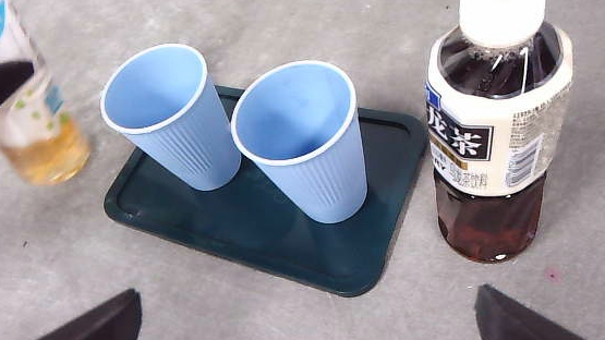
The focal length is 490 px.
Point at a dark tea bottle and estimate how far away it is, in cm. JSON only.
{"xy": [501, 69], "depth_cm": 19.8}
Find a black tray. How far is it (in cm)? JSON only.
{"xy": [242, 221], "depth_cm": 40.7}
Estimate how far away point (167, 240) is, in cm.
41.9
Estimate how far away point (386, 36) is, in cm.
47.2
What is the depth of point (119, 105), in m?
0.38
